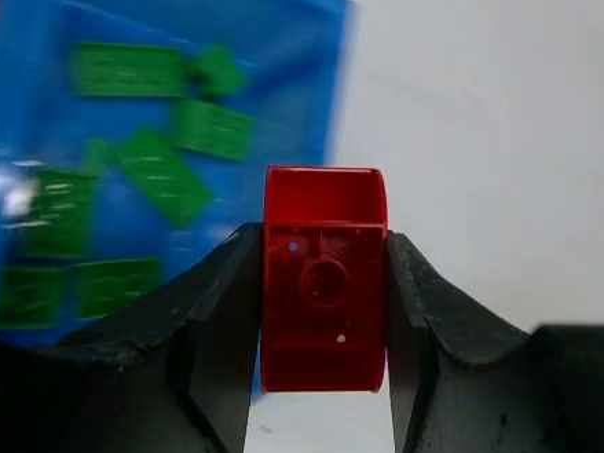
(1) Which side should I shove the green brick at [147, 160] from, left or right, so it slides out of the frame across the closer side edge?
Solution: right
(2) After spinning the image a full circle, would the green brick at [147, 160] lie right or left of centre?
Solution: left
